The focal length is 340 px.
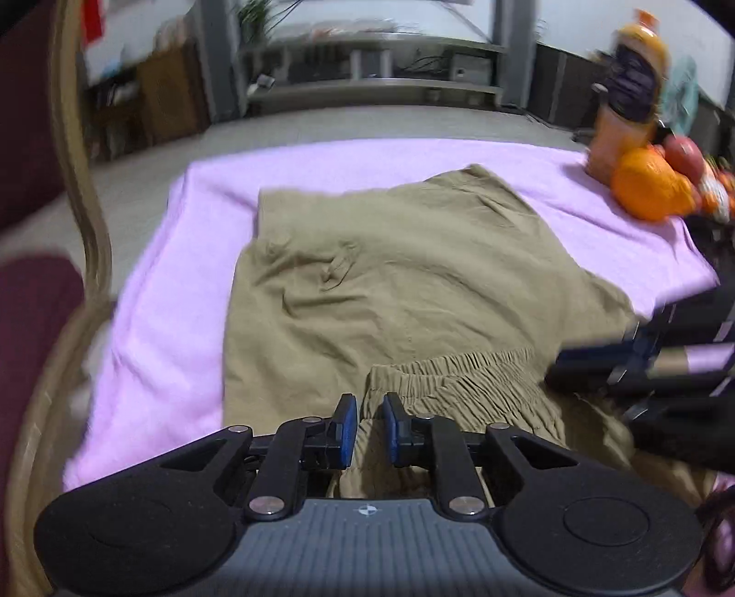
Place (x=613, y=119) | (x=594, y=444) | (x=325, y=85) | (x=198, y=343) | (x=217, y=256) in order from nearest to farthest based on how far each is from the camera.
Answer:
(x=594, y=444)
(x=198, y=343)
(x=217, y=256)
(x=613, y=119)
(x=325, y=85)

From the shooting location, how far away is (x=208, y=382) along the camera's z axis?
0.173m

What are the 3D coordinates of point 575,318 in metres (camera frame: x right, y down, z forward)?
(0.136, -0.003, 0.194)

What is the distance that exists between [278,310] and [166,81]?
207.8 cm

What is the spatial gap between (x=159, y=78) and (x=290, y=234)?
204.0 centimetres

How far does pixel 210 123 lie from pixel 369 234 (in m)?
2.139

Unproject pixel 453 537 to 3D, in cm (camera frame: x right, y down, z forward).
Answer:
(1.6, 4.0, 5.3)

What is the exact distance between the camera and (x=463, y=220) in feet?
0.829

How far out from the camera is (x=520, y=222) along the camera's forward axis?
253 mm

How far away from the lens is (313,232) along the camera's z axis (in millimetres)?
230

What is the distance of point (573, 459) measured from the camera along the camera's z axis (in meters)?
0.069

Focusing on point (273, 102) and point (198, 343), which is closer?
point (198, 343)

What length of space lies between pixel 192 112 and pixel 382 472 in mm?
2148

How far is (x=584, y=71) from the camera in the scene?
136.1 centimetres

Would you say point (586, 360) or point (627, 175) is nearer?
point (586, 360)

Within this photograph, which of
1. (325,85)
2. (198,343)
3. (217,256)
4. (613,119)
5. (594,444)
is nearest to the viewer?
(594,444)

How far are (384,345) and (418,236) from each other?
95 millimetres

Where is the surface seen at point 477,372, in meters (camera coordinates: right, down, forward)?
(0.056, 0.025, 0.168)

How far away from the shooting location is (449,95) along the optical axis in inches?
72.35

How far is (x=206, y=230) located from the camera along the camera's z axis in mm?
270

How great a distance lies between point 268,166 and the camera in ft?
1.138

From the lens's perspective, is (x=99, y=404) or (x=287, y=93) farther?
(x=287, y=93)

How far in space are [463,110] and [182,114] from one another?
174.2 centimetres
